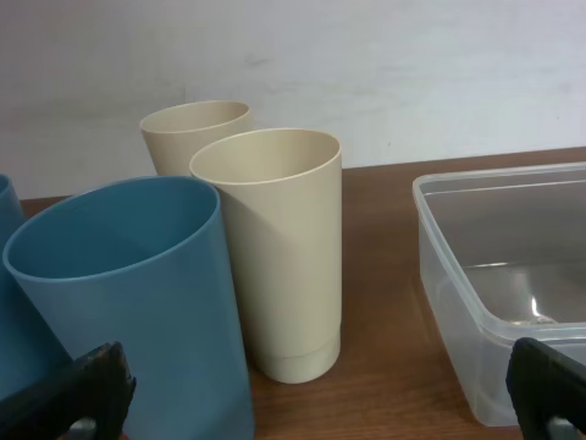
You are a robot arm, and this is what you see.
Q: Which side of the gripper, right or left, faces away from the blue cup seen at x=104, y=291 in the camera image?
A: right
Q: If the gripper swept sideways toward the blue cup, which of its sides, right or left, would the gripper reach last, as seen from the camera?
A: left
Q: Would the part of the container seen at x=568, y=246 be in the half of this photo touching the neighbouring image if the neighbour went on the left?
A: no
